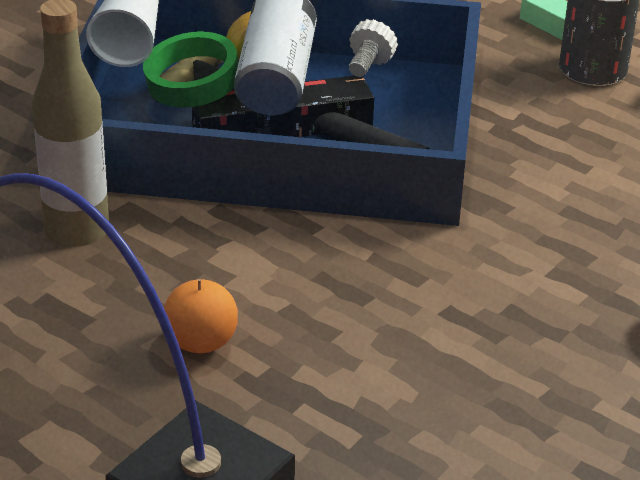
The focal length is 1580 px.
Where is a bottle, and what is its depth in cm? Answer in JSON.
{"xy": [68, 131], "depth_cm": 137.4}
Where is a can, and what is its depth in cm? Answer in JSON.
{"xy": [275, 55], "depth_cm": 150.1}
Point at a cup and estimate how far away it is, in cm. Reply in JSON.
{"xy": [123, 31], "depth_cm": 163.5}
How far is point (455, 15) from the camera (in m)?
1.68
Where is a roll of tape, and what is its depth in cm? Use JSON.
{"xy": [188, 50], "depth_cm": 162.8}
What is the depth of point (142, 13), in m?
1.57
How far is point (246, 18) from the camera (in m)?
1.63
